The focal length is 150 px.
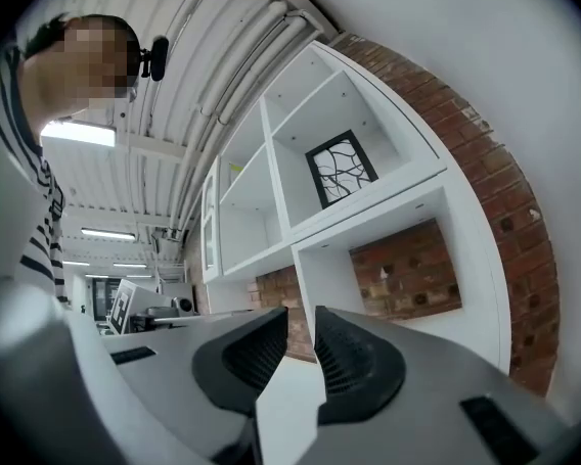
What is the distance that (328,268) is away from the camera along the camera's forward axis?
13.53 inches

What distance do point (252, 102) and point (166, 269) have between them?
3380mm

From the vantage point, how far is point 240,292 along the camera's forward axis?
875 mm

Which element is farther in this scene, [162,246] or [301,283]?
[162,246]

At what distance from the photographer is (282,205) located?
1.107 feet

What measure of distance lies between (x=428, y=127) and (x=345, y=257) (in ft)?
1.156

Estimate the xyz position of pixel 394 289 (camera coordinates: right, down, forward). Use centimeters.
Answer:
(32.0, 18.1, 40.6)

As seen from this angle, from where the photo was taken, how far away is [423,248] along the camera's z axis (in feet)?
1.162

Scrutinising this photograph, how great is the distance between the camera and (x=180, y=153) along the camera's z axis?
1488mm

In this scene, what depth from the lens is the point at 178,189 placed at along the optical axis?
5.542ft

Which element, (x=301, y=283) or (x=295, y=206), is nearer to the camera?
(x=301, y=283)

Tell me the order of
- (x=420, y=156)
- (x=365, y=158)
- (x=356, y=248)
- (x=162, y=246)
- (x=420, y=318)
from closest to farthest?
(x=420, y=156)
(x=365, y=158)
(x=420, y=318)
(x=356, y=248)
(x=162, y=246)

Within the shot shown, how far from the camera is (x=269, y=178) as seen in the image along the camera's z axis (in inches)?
22.60

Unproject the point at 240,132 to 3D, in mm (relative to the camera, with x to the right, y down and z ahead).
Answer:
(-247, -485, 659)

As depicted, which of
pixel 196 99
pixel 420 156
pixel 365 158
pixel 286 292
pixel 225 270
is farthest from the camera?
pixel 196 99

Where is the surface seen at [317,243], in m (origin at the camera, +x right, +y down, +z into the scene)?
(0.048, 0.020, 0.273)

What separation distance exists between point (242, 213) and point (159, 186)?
233.9 centimetres

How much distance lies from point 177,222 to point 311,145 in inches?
114.50

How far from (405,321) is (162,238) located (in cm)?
415.8

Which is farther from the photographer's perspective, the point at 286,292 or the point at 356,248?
the point at 286,292

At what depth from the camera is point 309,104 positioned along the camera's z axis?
31.9 cm

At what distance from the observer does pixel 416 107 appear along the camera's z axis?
0.353 m

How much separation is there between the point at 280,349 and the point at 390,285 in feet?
1.512
